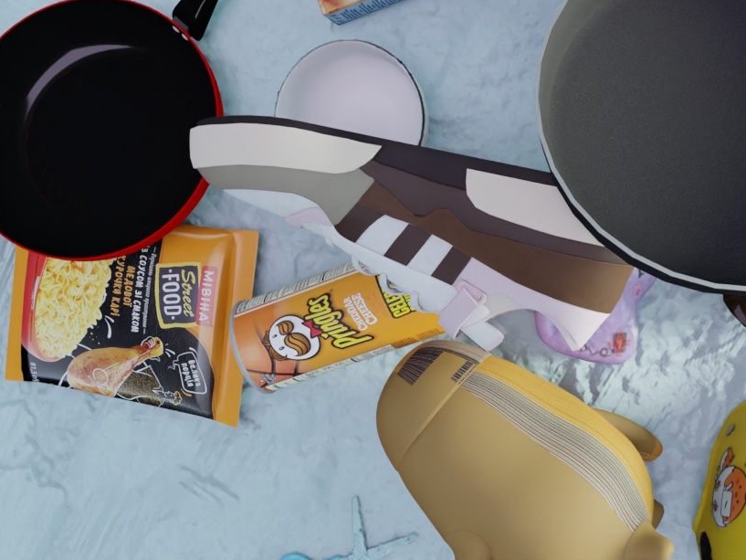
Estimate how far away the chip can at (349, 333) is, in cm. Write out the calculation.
Opposite edges: (247, 377), (435, 313)
True span across the view ~ 14.7 cm
Apparent span = sqrt((435 - 247)**2 + (377 - 313)**2) = 199 px
Focal length ~ 840 px
Depth = focal length * true span / apparent span = 840 * 14.7 / 199 = 62.1 cm
